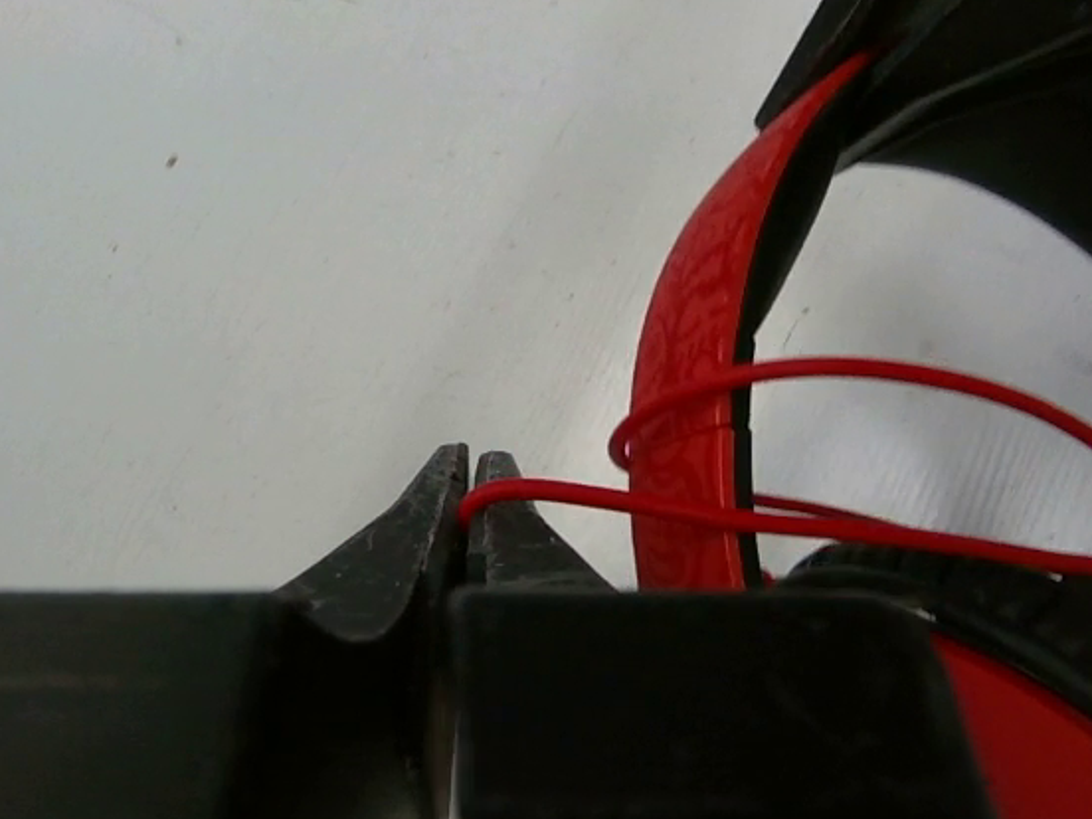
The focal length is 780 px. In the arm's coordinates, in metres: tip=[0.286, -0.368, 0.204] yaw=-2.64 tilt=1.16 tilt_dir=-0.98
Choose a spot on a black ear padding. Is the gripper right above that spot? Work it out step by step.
Black ear padding: at (1047, 626)
Where the gripper would land: (591, 535)
Error right in the image ≈ 0.087 m
Error up in the image ≈ -0.028 m
Image right, in the arm's axes = (cos(yaw), sin(yaw)) = (cos(-2.64), sin(-2.64)) = (-0.877, -0.481)
Image up, in the arm's axes = (-sin(yaw), cos(yaw)) = (0.481, -0.877)
Move = error right × image right + error up × image up = 0.087 × (-0.877, -0.481) + (-0.028) × (0.481, -0.877) = (-0.090, -0.017) m
Goal = tip + move = (0.286, -0.368) + (-0.090, -0.017) = (0.196, -0.385) m
Length of the move = √((-0.090)² + (-0.017)²) = 0.092 m
Lined up (within 0.02 m)? 0.092 ≥ 0.02, so no
